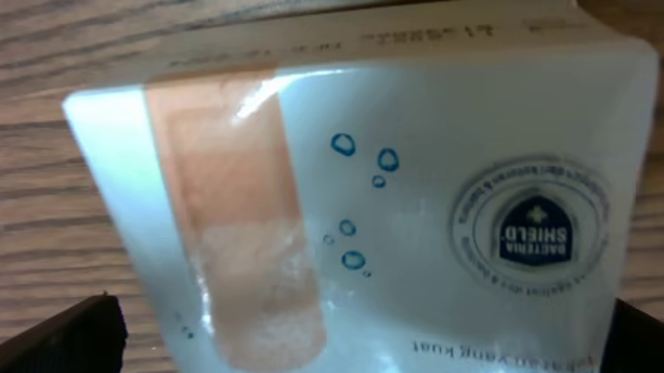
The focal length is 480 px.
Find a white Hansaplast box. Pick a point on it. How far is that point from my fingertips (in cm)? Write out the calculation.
Where the fingertips would meet: at (345, 323), depth ≈ 9.5 cm
White Hansaplast box: at (366, 165), depth ≈ 6.6 cm
Ahead = object depth − fingertip depth = 6.6 − 9.5 = -2.9 cm
Right of the fingertips ≈ 0.3 cm
Down from the fingertips ≈ -3.2 cm
Total distance = √(ahead² + right² + down²) = √((-2.9)² + 0.3² + (-3.2)²) = 4.3 cm
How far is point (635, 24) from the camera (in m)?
0.089
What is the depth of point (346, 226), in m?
0.071
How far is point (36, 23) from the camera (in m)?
0.100
